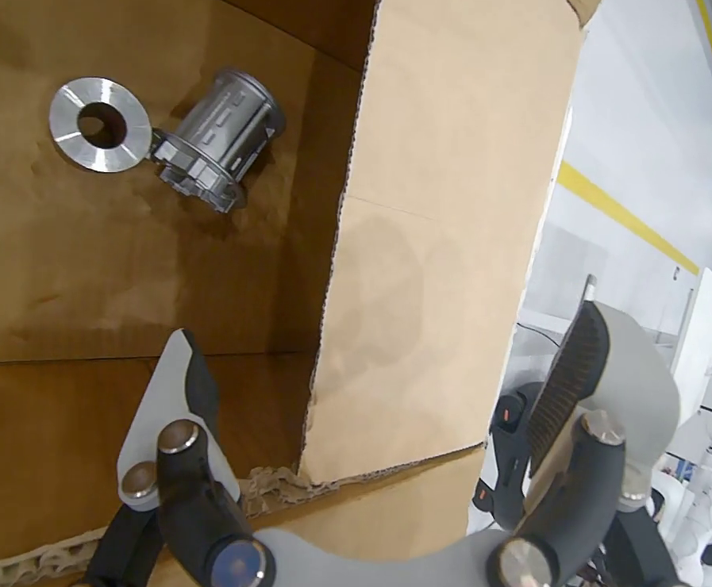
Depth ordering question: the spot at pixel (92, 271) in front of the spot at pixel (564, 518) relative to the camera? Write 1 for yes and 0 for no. 0
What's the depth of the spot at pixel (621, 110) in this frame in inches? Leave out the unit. 69.7
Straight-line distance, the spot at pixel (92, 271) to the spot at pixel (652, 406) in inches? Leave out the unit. 10.5
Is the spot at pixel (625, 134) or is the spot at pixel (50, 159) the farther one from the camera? spot at pixel (625, 134)
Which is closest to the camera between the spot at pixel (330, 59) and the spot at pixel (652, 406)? spot at pixel (652, 406)
